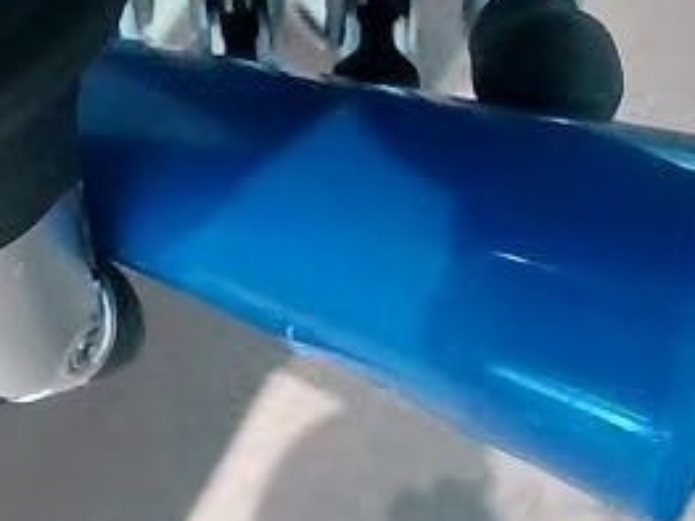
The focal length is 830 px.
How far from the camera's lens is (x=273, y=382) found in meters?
0.578

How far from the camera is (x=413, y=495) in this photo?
1.718 ft

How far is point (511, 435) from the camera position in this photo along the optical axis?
0.123 metres

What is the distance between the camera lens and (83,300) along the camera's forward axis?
12.1cm

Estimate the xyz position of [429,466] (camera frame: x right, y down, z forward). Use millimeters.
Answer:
(48, 123, 527)

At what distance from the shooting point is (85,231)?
119 mm

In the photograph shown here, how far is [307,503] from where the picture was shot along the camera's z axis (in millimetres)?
542

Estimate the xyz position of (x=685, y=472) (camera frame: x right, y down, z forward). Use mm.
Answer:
(42, 26, 112)

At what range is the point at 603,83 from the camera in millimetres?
129

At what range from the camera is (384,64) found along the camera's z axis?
151 millimetres

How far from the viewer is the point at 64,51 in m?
0.081
